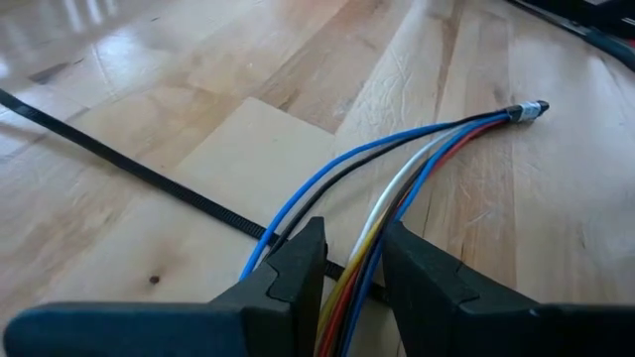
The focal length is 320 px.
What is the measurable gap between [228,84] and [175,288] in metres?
0.11

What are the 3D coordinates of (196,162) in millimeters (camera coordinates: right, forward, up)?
(-53, 137, 8)

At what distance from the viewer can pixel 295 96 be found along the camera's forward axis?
0.576ft

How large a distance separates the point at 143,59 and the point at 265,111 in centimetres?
7.0

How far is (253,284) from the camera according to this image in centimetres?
6.4

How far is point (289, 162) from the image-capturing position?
14.8 centimetres

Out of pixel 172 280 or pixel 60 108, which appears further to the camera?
pixel 60 108

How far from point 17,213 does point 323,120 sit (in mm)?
130

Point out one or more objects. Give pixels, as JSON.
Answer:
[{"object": "cables", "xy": [417, 169]}]

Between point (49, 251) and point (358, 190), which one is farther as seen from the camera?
point (358, 190)

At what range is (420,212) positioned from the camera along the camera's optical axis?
0.484 feet

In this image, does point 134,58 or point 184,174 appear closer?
point 184,174

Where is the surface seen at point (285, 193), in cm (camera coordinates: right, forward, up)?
(-1.5, 13.7, -0.5)

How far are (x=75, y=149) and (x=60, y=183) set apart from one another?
1.7 centimetres

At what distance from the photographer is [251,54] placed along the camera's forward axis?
0.620ft

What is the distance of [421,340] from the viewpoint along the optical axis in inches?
2.86

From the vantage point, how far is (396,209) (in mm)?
142

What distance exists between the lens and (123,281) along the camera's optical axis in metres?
0.11
